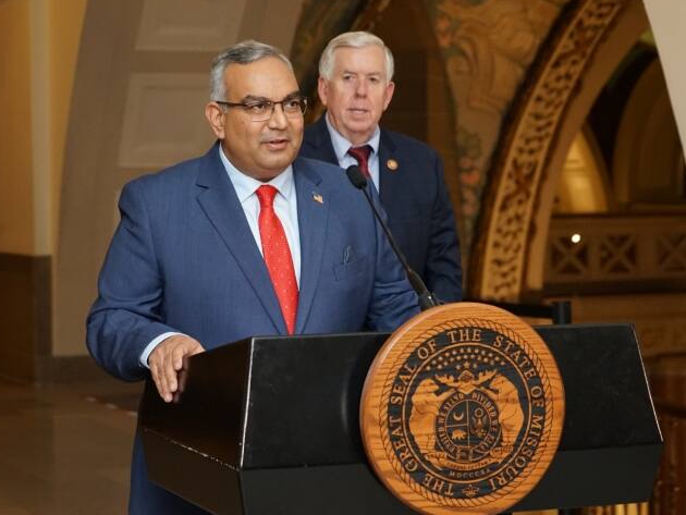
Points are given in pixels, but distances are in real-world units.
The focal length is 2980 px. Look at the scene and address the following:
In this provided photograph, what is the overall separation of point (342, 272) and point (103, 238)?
14587 mm

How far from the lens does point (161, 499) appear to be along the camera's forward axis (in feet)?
16.6

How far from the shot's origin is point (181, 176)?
5.13m

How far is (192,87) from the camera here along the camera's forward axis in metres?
18.7

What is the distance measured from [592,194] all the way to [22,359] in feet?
56.1

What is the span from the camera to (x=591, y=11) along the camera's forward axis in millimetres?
21295

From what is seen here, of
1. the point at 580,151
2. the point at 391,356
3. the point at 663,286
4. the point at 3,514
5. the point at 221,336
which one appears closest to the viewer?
the point at 391,356

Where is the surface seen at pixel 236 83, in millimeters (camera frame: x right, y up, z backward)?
(-171, 281, -4805)

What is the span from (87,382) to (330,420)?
15.8 metres

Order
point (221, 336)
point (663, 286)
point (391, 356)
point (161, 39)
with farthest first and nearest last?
point (663, 286) > point (161, 39) > point (221, 336) > point (391, 356)

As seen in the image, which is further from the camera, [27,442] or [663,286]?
[663,286]

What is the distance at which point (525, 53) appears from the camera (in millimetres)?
21824

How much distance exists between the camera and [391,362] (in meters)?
3.82

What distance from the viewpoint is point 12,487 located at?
12.6 m

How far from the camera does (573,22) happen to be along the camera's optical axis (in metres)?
21.3

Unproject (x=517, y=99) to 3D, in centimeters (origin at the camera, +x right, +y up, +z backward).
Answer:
(129, 116, -2198)

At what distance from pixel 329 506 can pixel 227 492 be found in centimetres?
14

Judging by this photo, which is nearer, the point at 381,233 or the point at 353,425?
the point at 353,425

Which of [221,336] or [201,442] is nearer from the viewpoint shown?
[201,442]

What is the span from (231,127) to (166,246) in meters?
0.27

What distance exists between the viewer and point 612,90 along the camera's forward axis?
3724 centimetres

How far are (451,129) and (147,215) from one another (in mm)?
16849

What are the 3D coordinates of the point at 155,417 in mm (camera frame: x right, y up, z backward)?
(-291, -248, -4619)
